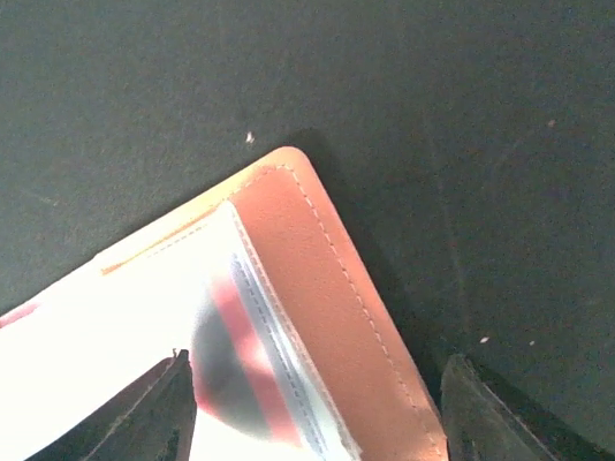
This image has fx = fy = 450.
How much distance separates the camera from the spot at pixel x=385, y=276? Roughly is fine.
104 millimeters.
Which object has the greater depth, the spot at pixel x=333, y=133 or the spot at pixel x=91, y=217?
The spot at pixel x=91, y=217.
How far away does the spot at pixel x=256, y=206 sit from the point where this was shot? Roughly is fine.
106 millimeters.
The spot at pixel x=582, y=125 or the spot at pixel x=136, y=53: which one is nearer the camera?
The spot at pixel x=582, y=125.
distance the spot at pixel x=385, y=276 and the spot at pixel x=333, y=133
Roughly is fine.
35 millimeters.
